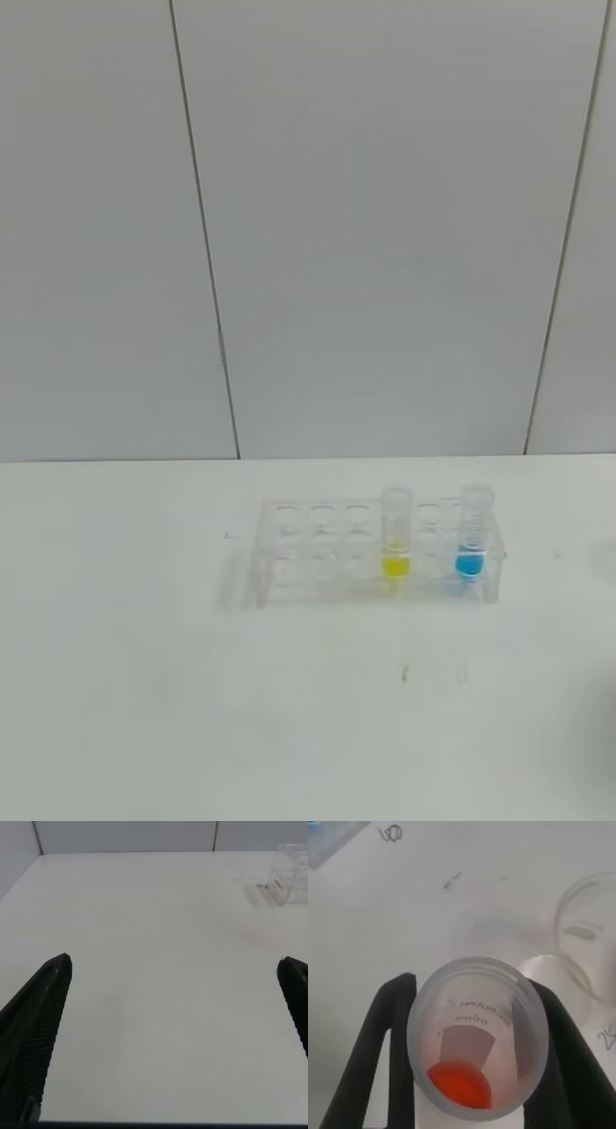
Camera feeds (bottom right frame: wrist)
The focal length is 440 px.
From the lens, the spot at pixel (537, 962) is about 13.7 in away.
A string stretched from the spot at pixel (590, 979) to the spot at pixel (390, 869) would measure 7.1 in.
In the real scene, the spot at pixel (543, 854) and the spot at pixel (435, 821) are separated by 3.7 in, point to point.
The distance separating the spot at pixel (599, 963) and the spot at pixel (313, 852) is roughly 9.4 in.
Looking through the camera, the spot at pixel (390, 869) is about 13.9 in away.
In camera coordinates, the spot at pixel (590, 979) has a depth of 13.8 in.
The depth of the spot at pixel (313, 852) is 13.4 in.
